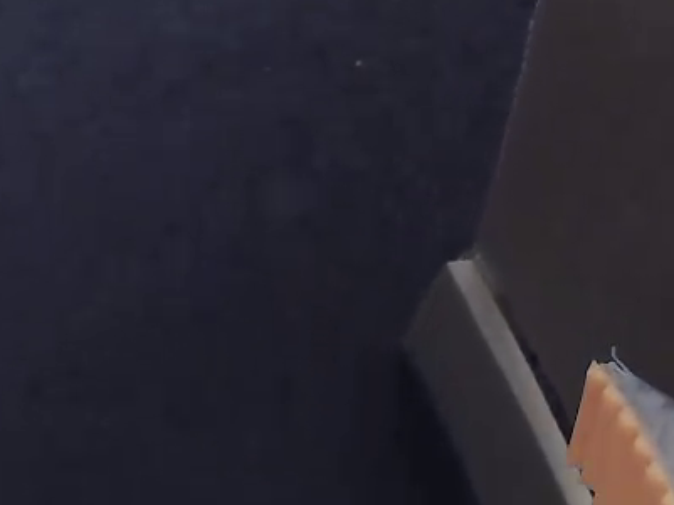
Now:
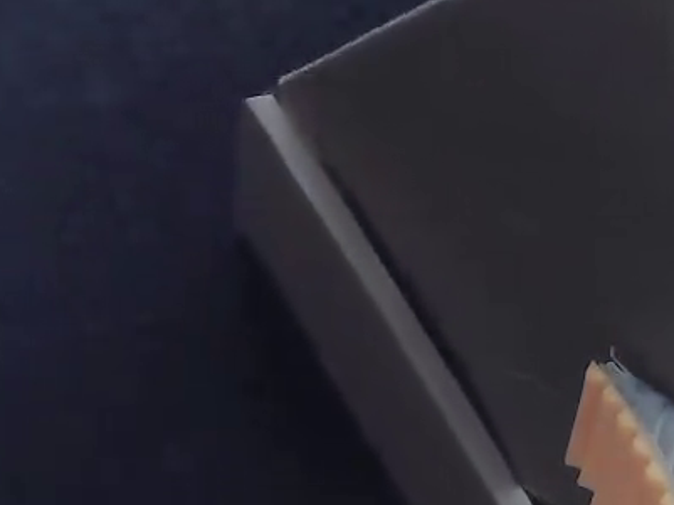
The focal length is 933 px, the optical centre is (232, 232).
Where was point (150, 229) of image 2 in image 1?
[319, 341]
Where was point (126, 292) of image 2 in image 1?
[292, 401]
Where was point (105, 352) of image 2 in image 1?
[266, 458]
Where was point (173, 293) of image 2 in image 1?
[337, 406]
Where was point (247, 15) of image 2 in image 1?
[424, 130]
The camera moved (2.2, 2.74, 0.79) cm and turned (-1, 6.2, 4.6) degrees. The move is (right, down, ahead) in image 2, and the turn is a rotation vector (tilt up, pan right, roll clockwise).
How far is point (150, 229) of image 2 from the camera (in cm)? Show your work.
In image 1: (319, 341)
Lens distortion: small
Corrected for the turn = (319, 341) rotated by (1, -6.2, -4.6) degrees = (226, 321)
Disparity in y = 321 - 229 = 92 px
Pixels from centre = 321 - 232 = 89 px
Depth = (focal length * move down - pixels from centre * move ahead) / disparity = (933 * 2.74 - 89 * 0.79) / 92 = (2556.42 - 70.31) / 92 = 2486.11 / 92 = 27.0 cm
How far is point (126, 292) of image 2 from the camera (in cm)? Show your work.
In image 1: (292, 401)
Lens distortion: small
Corrected for the turn = (292, 401) rotated by (1, -6.2, -4.6) degrees = (204, 383)
Disparity in y = 383 - 292 = 91 px
Pixels from centre = 383 - 232 = 151 px
Depth = (focal length * move down - pixels from centre * move ahead) / disparity = (933 * 2.74 - 151 * 0.79) / 91 = (2556.42 - 119.29) / 91 = 2437.13 / 91 = 26.8 cm
